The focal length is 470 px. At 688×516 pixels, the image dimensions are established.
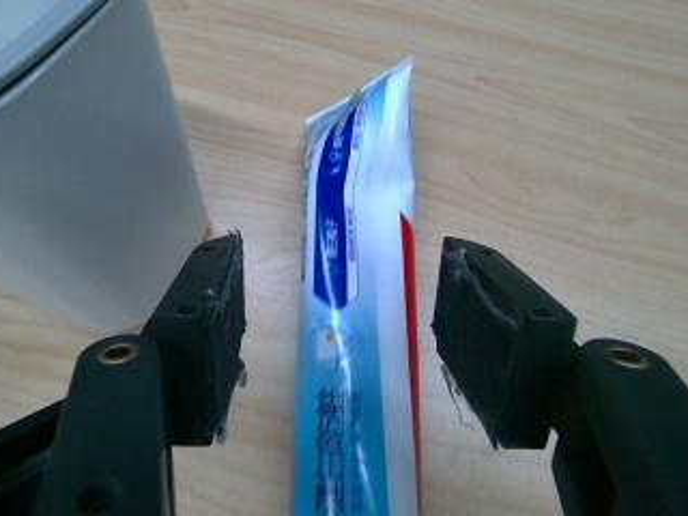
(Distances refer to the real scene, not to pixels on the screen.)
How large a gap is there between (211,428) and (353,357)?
0.065 m

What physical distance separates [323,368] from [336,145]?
0.280 ft

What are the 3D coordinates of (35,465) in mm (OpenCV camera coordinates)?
(-42, 28, 60)

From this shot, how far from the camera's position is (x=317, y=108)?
23.4 cm

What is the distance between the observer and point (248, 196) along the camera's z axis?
207 mm

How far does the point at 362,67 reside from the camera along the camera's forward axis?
0.250 metres

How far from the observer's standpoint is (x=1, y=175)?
8.8cm

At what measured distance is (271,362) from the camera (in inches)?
6.79

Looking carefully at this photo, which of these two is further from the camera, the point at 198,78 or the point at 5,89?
the point at 198,78

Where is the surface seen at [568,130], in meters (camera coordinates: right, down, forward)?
(0.108, -0.062, 0.235)

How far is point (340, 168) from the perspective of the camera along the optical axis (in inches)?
6.72

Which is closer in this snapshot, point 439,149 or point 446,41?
point 439,149

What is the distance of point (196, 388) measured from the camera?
0.074 metres

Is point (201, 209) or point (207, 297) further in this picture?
point (201, 209)

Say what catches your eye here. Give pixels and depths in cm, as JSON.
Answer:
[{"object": "toothpaste tube", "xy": [357, 291], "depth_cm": 14.8}]

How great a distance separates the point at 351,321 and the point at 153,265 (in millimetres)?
72

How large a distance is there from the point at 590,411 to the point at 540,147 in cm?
18.7

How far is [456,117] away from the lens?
0.773ft
